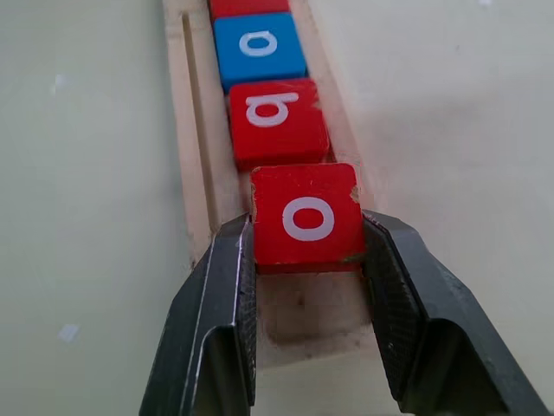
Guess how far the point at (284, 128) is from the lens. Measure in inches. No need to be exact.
around 5 inches
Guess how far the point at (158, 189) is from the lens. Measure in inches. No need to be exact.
around 5 inches
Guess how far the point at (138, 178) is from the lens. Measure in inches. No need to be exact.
around 5 inches
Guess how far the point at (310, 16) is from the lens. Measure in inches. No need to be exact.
around 6 inches
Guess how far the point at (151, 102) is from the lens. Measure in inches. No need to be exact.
around 5 inches
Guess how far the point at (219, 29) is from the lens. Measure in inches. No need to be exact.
around 5 inches
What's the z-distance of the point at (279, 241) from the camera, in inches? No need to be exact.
around 4 inches
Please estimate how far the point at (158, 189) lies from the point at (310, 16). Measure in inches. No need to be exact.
around 4 inches
